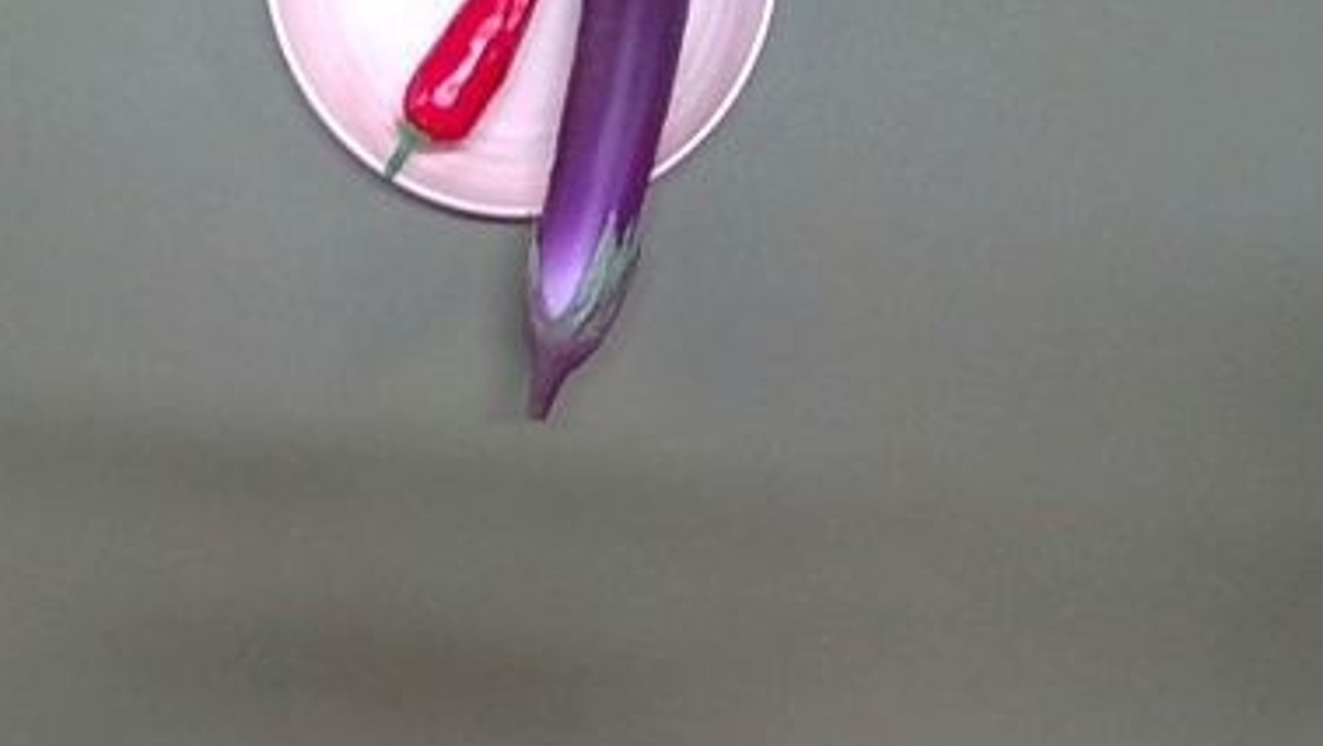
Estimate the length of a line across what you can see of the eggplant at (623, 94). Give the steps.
Physical size: about 3.8 cm
Opposite edges: (569, 87), (670, 100)
Size in pixels = sqrt((670 - 569)^2 + (100 - 87)^2) = 102 px
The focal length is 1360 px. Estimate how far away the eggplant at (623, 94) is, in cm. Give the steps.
Distance = focal length * physical size / size in pixels = 1360 * 3.8 / 102 = 50.7 cm
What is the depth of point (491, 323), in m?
0.567
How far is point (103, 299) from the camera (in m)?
0.558
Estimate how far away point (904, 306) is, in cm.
57.3
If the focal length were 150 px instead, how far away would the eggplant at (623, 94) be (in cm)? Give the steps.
Distance = focal length * physical size / size in pixels = 150 * 3.8 / 102 = 5.6 cm
